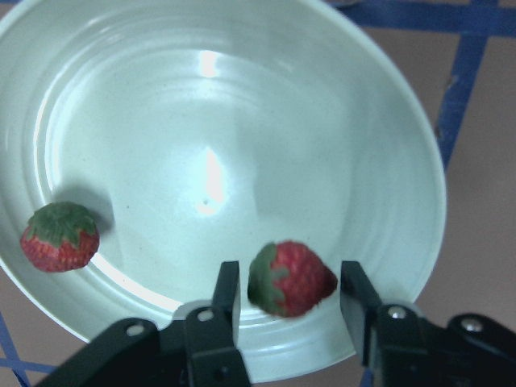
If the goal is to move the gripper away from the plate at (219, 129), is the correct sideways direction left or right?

Right

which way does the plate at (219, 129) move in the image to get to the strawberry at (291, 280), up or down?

Down

